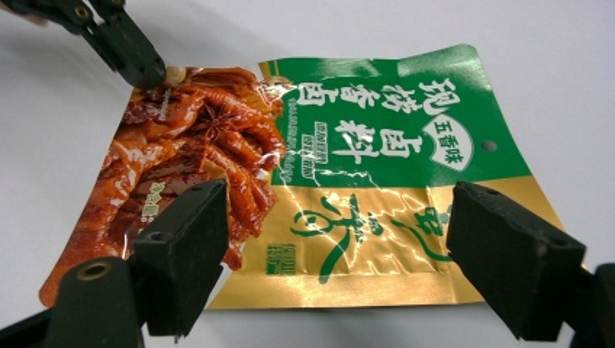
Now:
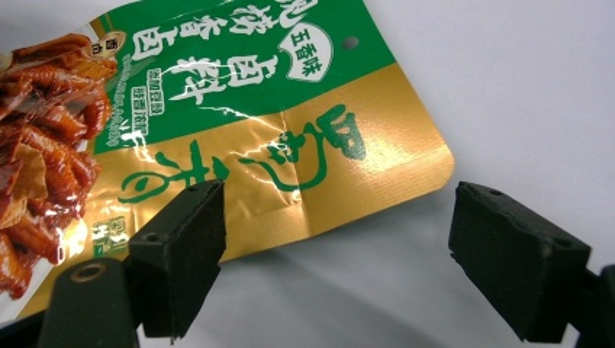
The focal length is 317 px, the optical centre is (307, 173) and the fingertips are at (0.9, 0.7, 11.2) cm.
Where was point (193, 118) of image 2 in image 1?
[352, 174]
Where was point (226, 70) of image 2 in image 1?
[379, 139]
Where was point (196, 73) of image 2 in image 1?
[355, 135]
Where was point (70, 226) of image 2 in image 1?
[248, 242]
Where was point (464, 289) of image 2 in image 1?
out of view
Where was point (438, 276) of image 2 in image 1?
out of view
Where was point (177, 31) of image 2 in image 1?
[338, 92]
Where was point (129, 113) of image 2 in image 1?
[299, 156]
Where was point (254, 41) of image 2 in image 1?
[401, 118]
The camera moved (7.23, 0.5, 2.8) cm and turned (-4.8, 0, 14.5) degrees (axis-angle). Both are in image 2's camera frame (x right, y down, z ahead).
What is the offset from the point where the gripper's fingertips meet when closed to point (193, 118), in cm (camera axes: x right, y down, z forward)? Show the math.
In image 1: (352, 174)
Lens distortion: small
With the camera's turn undone = (352, 174) rotated by (4.8, 0, -14.5) degrees = (348, 136)
Disparity in x = 348 - 193 = 155 px
Pixels from centre = 348 - 307 = 41 px
Depth = (focal length * move right - pixels from centre * move ahead) / disparity = (317 * 7.23 - 41 * 2.8) / 155 = (2291.91 - 114.8) / 155 = 2177.11 / 155 = 14.0 cm
Right of the camera = (x - centre x) * depth / focal length = (193 - 307) * 14.0 / 317 = -5.0 cm
Down from the camera = (y - centre y) * depth / focal length = (118 - 173) * 14.0 / 317 = -2.4 cm
Offset = (right, down, depth) - fingertips = (-5.0, -2.4, 14.0) - (0.9, 0.7, 11.2) = (-5.9, -3.1, 2.8) cm
Between the fingers? no
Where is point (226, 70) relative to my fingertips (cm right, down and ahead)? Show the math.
In image 1: (379, 139)
Lens distortion: small
With the camera's turn undone = (379, 139) rotated by (4.8, 0, -14.5) degrees = (366, 95)
Disparity in x = 366 - 226 = 140 px
Pixels from centre = 366 - 307 = 59 px
Depth = (focal length * move right - pixels from centre * move ahead) / disparity = (317 * 7.23 - 59 * 2.8) / 140 = (2291.91 - 165.2) / 140 = 2126.71 / 140 = 15.2 cm
Right of the camera = (x - centre x) * depth / focal length = (226 - 307) * 15.2 / 317 = -3.9 cm
Down from the camera = (y - centre y) * depth / focal length = (70 - 173) * 15.2 / 317 = -4.9 cm
Offset = (right, down, depth) - fingertips = (-3.9, -4.9, 15.2) - (0.9, 0.7, 11.2) = (-4.8, -5.6, 4.0) cm
Between the fingers? no
